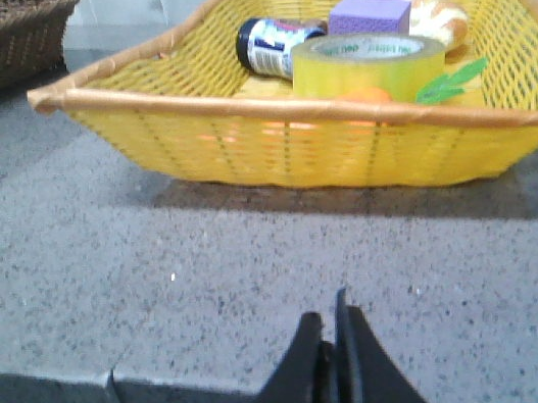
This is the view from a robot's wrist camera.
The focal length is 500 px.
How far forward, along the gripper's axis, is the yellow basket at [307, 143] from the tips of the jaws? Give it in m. About 0.176 m.
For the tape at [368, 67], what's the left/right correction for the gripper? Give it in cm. Estimate: 2.4 cm right.
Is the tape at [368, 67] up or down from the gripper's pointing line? Move the gripper up.
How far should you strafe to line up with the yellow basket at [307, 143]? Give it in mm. 13 mm left or so.
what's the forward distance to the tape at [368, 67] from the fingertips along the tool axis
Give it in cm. Looks like 23.9 cm.
